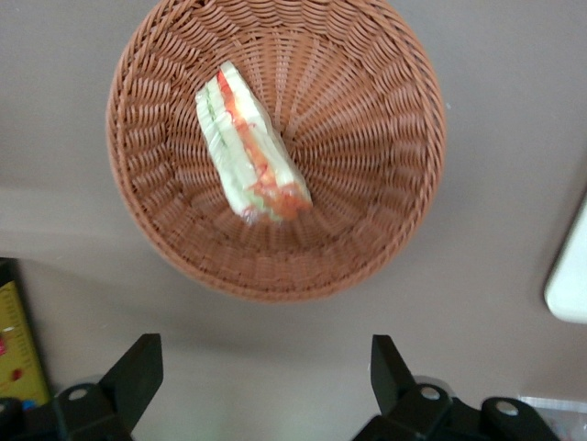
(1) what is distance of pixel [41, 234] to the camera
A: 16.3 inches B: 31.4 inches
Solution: A
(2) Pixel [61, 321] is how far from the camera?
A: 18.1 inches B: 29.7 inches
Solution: A
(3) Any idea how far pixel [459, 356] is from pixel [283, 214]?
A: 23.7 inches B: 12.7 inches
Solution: B
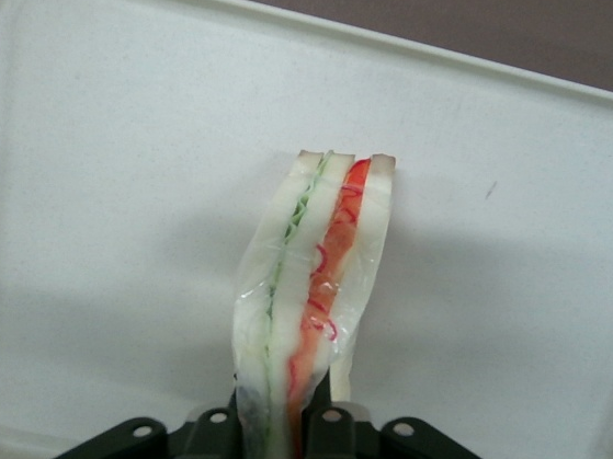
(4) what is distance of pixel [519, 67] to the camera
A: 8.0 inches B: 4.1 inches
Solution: A
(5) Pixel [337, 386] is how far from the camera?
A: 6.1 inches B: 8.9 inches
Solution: A
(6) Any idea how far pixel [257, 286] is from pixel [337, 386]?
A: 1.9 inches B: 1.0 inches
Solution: A
